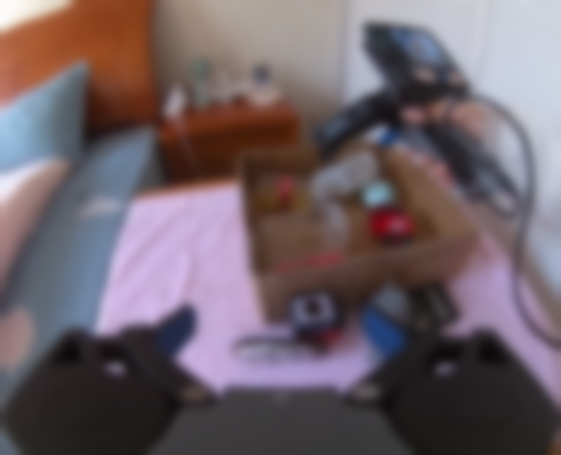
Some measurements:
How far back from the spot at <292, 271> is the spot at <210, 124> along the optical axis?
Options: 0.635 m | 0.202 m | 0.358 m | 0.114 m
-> 0.635 m
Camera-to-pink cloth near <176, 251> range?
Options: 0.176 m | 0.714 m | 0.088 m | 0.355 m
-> 0.355 m
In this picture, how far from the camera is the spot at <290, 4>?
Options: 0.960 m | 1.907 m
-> 0.960 m
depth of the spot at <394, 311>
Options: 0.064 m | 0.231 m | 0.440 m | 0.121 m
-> 0.231 m
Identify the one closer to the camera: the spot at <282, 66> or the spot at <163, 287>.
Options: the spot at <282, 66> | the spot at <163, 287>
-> the spot at <163, 287>
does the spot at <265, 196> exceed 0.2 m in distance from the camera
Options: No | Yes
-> Yes
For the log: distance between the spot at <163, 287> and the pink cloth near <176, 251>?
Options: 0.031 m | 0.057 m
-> 0.057 m
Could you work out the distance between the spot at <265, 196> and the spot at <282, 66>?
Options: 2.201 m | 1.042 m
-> 1.042 m
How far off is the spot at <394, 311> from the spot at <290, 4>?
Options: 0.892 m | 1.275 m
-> 1.275 m
